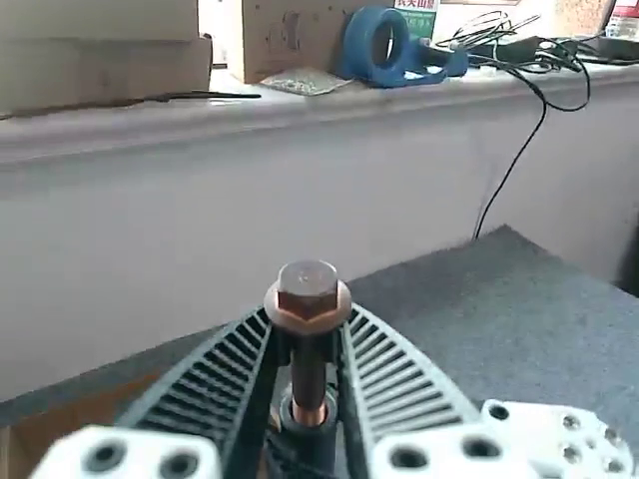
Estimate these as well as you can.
From the lens, the long white ledge at pixel column 300, row 109 is about 41.8 centimetres away.
Comparing how far the spot at pixel column 215, row 72 and the spot at pixel column 421, row 379 are from the camera, the farther is the spot at pixel column 215, row 72.
The camera depth at the spot at pixel column 164, row 276 is 45.8 centimetres.
